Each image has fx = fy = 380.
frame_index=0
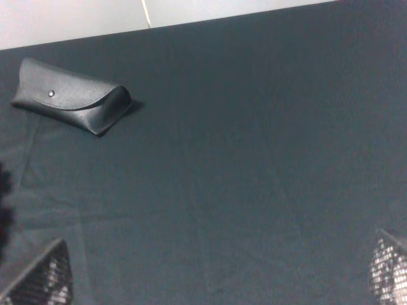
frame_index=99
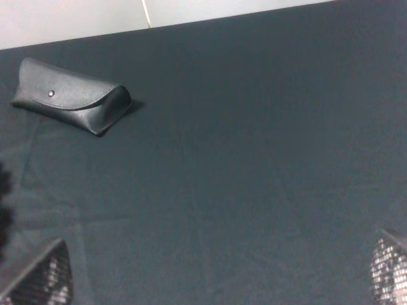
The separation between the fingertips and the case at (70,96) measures 16 in.
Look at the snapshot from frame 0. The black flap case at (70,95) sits 16 in from the gripper's fingertips.
